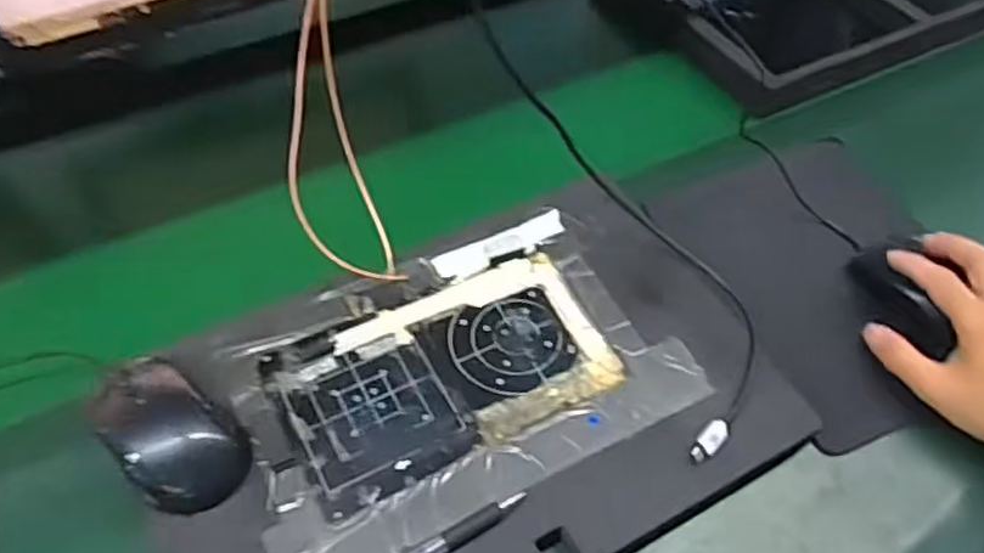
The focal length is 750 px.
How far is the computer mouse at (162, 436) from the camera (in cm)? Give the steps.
Opposite edges: (113, 373), (226, 500)
True size ≈ 10.4 cm
Size in the image = sqrt((226 - 113)^2 + (500 - 373)^2) = 170 px
Distance = focal length * true size / size in the image = 750 * 10.4 / 170 = 45.9 cm
